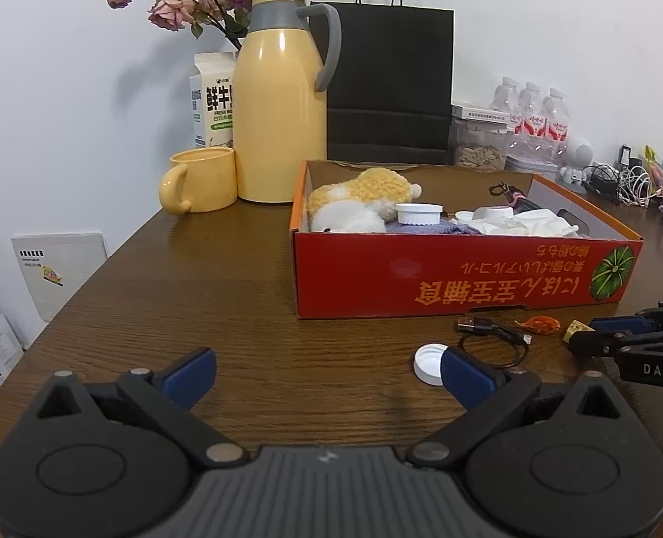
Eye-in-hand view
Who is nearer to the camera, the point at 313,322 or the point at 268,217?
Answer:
point at 313,322
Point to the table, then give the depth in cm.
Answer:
236,306, 27.7 cm
